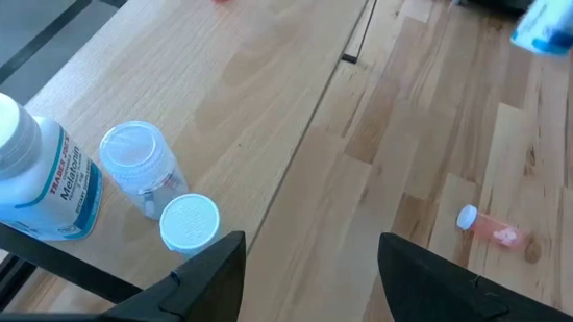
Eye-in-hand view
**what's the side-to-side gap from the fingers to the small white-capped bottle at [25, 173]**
12.9 cm left

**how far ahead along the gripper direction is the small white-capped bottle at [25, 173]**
about 4.7 cm

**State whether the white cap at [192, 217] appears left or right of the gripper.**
left

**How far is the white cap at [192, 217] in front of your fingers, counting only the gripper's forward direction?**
about 3.9 cm

